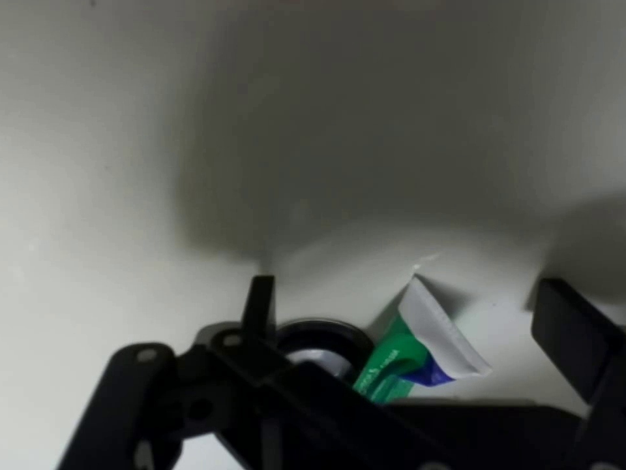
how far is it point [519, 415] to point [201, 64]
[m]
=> Looks like 0.105 m.
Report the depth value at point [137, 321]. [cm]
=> Roughly 17.4 cm from the viewpoint.
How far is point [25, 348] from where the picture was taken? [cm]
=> I'd estimate 18.3 cm.
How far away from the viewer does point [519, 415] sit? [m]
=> It's about 0.092 m away.
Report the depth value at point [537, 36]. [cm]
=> 11.1 cm, roughly.
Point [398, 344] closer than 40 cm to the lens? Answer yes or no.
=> Yes
